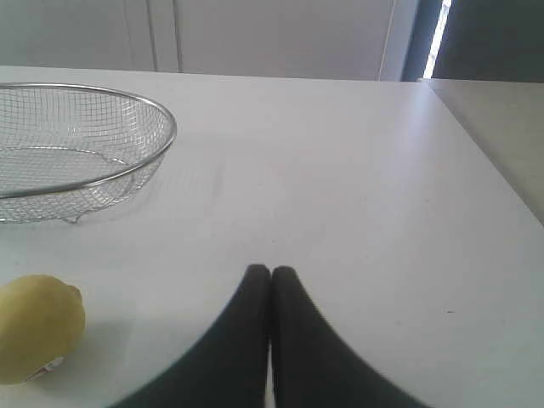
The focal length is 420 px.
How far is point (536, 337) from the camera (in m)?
0.288
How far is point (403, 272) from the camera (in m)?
0.339
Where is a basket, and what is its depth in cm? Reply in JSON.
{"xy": [82, 146], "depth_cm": 48.4}
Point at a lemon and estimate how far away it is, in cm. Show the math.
Location: (42, 314)
Edge pixels: (42, 275), (42, 372)
Span in the image = 372 − 275 = 97 px
Physical span ≈ 5.6 cm
Depth = focal length × physical span ÷ span in the image = 420 × 5.6 ÷ 97 = 24.2 cm
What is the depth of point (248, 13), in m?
0.880
